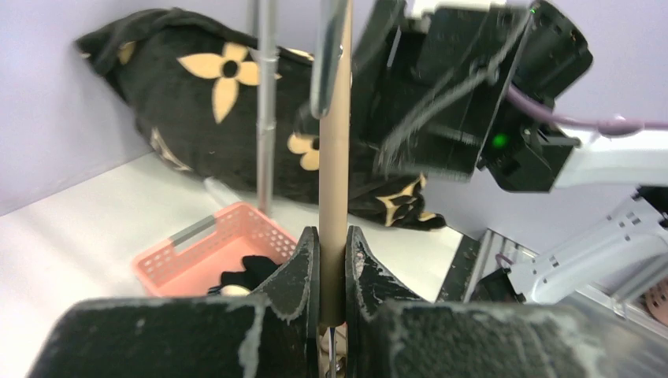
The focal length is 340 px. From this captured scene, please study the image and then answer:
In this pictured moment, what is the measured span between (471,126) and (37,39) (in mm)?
655

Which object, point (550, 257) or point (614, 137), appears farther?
point (550, 257)

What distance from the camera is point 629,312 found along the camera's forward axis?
0.708m

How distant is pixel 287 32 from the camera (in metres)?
0.862

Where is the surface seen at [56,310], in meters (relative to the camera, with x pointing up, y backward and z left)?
(-0.173, -0.482, 0.405)

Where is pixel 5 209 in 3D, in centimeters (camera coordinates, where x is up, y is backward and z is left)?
(-3.3, -58.1, 57.4)

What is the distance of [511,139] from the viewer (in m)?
0.293

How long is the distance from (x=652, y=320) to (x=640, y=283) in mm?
86

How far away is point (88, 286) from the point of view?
0.519 m

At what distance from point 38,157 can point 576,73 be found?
0.787 m

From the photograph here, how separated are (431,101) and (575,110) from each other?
57.9 centimetres

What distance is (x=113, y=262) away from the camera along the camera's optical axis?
1.826 feet

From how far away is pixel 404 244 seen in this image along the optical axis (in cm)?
73.4

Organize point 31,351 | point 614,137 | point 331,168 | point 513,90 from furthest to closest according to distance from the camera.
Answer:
point 31,351
point 614,137
point 513,90
point 331,168

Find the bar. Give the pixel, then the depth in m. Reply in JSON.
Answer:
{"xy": [334, 157], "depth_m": 0.116}

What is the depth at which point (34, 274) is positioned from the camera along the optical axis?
51.5 cm

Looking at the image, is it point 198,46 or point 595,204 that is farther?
point 595,204

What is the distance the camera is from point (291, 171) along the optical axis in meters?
0.666
